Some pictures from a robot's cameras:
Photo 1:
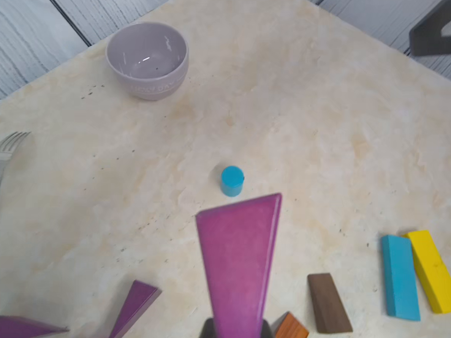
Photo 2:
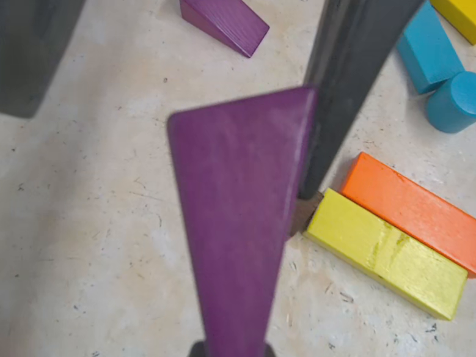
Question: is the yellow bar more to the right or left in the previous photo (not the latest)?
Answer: Right.

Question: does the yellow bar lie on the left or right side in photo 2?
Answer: Right.

